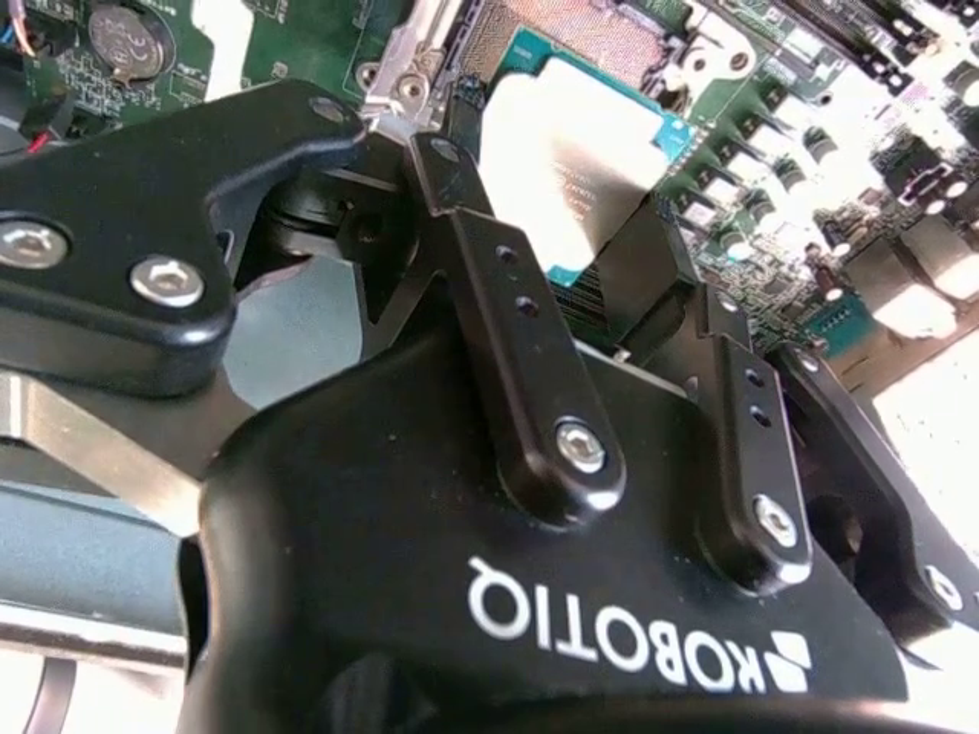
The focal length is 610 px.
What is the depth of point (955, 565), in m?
0.085
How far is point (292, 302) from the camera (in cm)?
20.3
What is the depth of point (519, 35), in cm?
11.8
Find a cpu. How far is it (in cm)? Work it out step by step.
Pixel: (580, 153)
Edge pixels: (491, 94), (631, 212)
Apparent size = √((631 − 491)² + (212 − 94)²) = 183 px
Actual size ≈ 4.1 cm
Depth = focal length × actual size / apparent size = 610 × 4.1 / 183 = 13.7 cm
